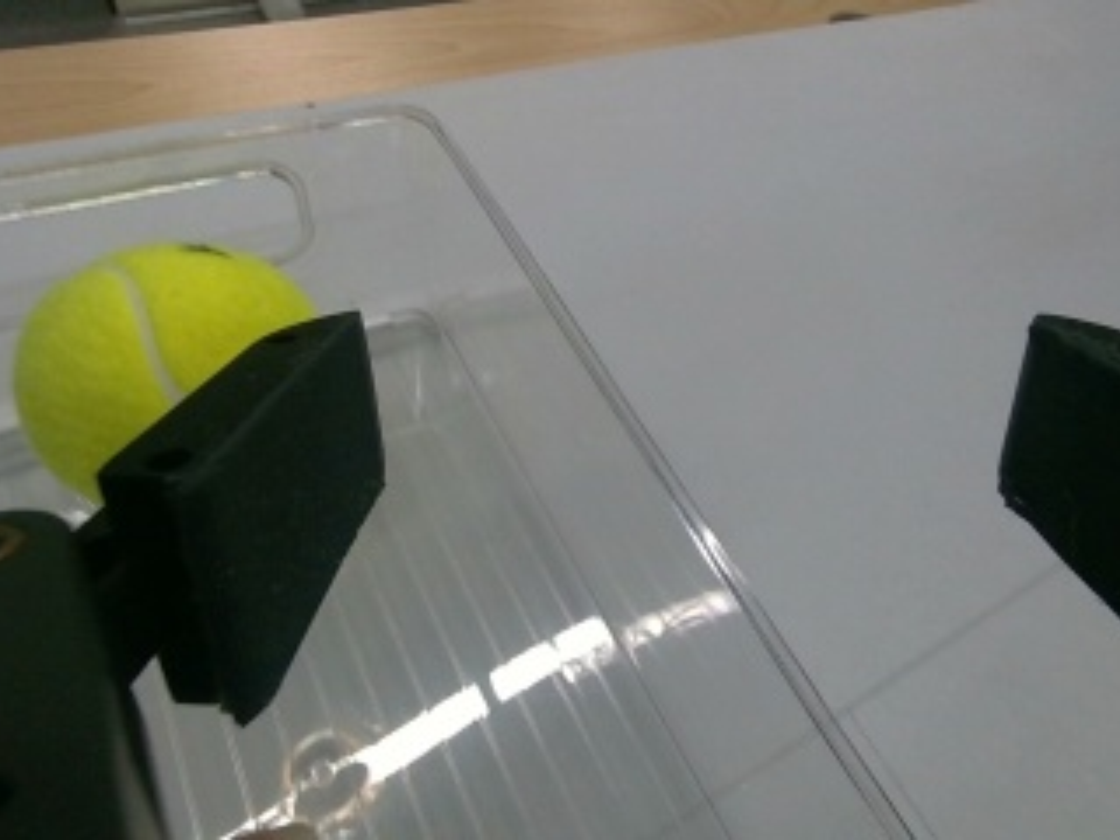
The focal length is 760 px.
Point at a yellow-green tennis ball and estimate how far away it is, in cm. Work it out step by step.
Position in the image: (138, 358)
Endpoints: (29, 436), (236, 254)
Apparent size = √((236 − 29)² + (436 − 254)²) = 276 px
Physical size ≈ 5.7 cm
Distance from the camera = focal length × physical size / apparent size = 760 × 5.7 / 276 = 15.7 cm
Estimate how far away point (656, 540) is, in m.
0.22
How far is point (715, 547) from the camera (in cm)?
21.7
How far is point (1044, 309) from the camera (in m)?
0.32
